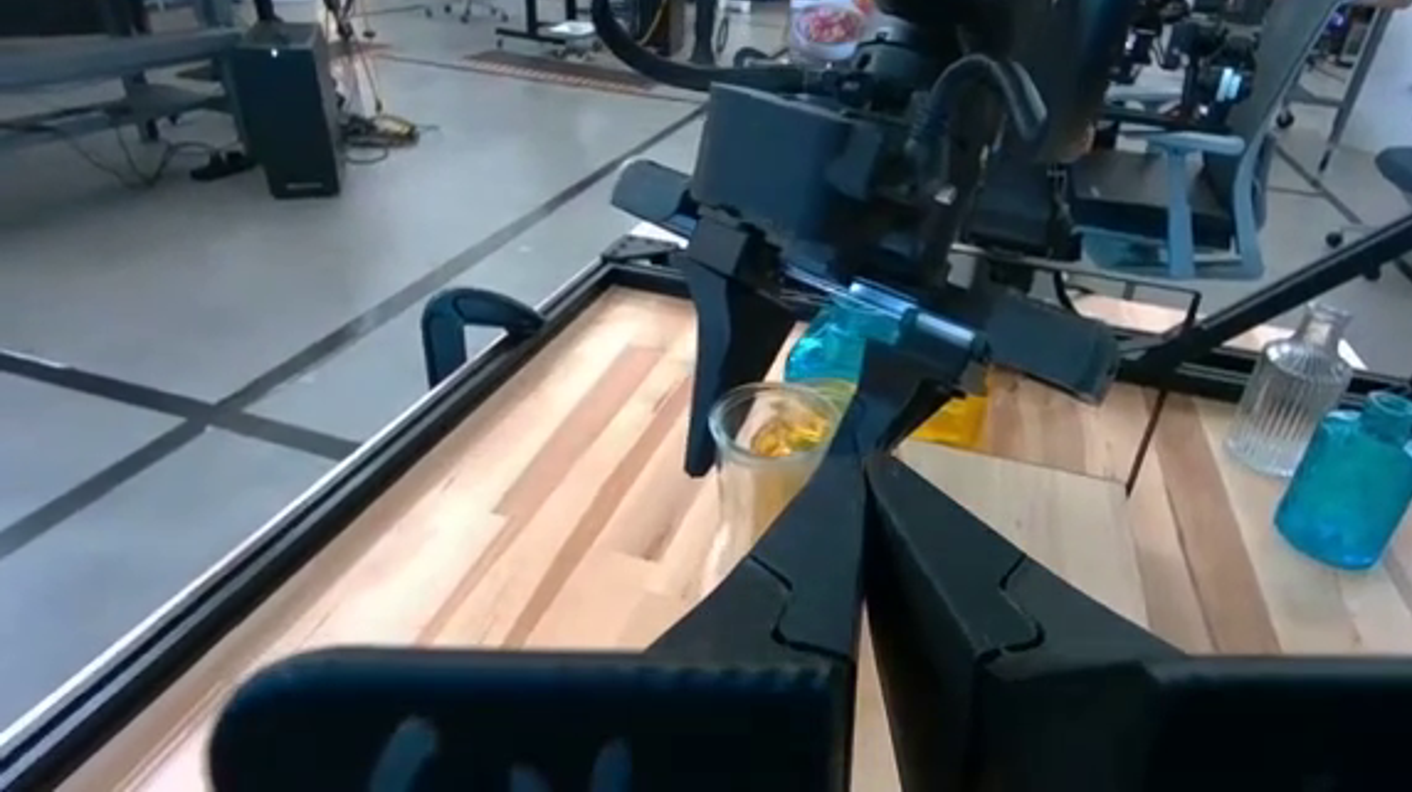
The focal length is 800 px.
(1) The blue vase at pixel 1368,460 — real length?
Options: 0.064 m | 0.036 m | 0.204 m | 0.115 m
Solution: 0.115 m
